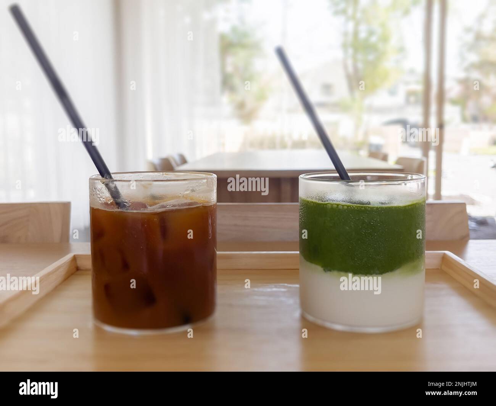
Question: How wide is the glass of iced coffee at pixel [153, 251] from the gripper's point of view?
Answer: 76 mm.

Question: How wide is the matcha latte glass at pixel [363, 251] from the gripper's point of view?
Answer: 76 mm.

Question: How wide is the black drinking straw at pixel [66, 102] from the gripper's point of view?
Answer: 6 mm.

